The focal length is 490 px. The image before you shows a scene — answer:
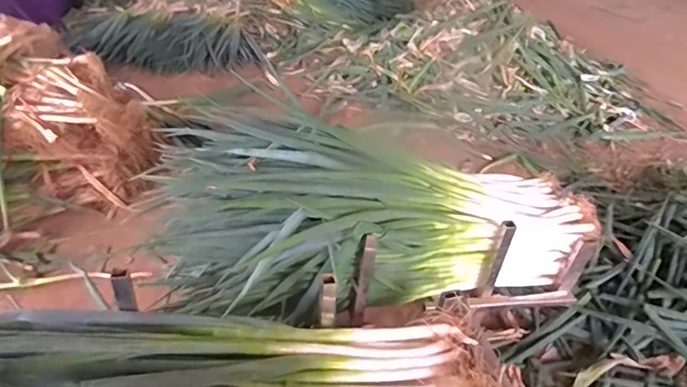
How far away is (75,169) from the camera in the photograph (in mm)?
1533

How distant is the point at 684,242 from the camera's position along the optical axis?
1.312 metres

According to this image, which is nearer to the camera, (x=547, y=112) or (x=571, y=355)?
(x=571, y=355)

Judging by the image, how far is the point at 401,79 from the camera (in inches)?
89.37

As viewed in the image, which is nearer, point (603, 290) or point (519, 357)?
point (519, 357)

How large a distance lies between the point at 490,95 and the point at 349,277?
4.550ft

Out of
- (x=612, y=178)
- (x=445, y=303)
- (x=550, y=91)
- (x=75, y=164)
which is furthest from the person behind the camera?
(x=550, y=91)

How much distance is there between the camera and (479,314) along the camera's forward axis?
113.8 centimetres

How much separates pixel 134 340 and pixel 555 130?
5.983 feet

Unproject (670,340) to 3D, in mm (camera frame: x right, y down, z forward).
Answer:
(780, 352, 1164)

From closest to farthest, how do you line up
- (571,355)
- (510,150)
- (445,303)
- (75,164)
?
(445,303), (571,355), (75,164), (510,150)

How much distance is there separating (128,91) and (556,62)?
183.3cm

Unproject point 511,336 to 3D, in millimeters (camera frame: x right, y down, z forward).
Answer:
(414, 353, 1202)

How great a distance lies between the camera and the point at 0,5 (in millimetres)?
1751

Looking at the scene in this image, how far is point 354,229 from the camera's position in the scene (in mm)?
868

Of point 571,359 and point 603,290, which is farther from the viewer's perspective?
point 603,290

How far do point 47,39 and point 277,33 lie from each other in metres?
1.307

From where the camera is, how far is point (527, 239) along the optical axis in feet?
3.777

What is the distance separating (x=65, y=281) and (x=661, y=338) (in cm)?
150.0

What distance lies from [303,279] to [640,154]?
155.7 cm

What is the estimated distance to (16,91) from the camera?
56.80 inches

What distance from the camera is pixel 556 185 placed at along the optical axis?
117.0 centimetres

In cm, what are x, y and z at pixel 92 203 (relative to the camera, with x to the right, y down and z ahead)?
(-78.0, 3.2, 151.6)
